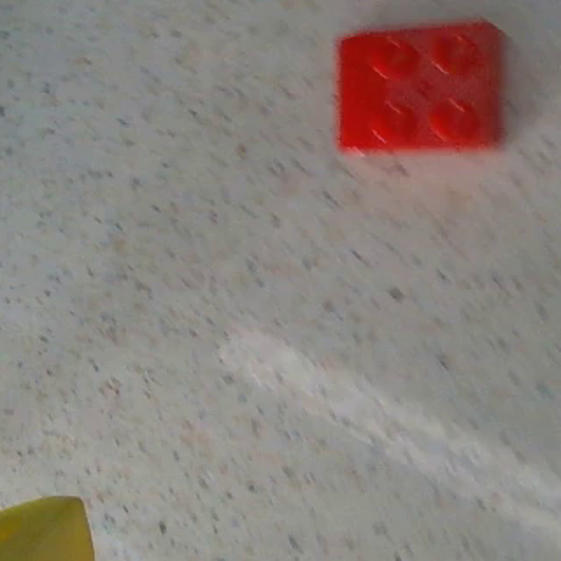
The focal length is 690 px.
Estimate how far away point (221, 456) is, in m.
0.247
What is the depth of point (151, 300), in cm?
25.0
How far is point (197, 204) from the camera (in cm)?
23.5
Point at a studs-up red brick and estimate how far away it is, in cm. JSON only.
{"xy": [418, 88], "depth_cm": 17.4}
